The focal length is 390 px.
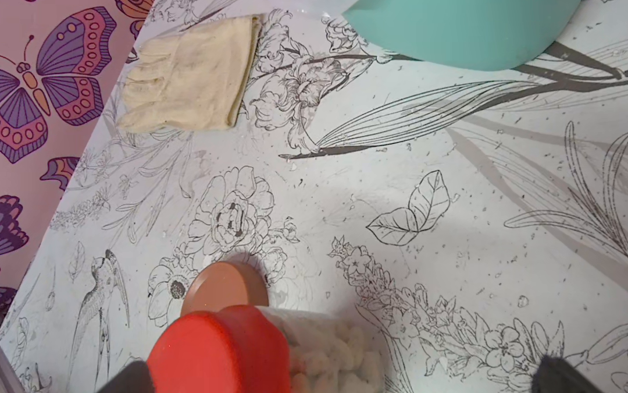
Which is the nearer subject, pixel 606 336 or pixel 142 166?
pixel 606 336

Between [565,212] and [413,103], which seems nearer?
[565,212]

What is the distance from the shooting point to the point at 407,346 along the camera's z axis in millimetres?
255

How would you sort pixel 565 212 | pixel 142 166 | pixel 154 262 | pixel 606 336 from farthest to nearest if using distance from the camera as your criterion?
pixel 142 166, pixel 154 262, pixel 565 212, pixel 606 336

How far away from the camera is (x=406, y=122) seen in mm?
298

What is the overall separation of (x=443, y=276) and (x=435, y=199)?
1.91 inches

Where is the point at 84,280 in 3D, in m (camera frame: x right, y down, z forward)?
(-0.275, 0.092, 0.506)

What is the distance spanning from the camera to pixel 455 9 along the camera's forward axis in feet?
0.682

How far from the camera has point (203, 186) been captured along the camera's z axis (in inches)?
16.65

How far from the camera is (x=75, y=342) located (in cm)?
47.8

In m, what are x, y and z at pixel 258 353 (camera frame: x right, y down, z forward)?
(-0.023, 0.061, 0.174)

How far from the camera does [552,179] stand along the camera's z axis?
0.228 m

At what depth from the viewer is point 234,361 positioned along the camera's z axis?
0.166 metres

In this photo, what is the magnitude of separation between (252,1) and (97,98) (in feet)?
1.202

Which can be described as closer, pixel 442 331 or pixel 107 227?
pixel 442 331

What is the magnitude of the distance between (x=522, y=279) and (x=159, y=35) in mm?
564

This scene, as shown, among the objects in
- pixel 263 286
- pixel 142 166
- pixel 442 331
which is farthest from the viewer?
pixel 142 166

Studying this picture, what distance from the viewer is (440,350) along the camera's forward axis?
24.3cm

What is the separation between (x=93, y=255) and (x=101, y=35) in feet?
1.186

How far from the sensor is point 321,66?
0.370 m

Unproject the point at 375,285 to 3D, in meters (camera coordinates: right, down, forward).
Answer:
(0.044, 0.057, 0.279)

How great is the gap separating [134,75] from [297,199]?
0.359m

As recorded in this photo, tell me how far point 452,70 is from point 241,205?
22.1 cm
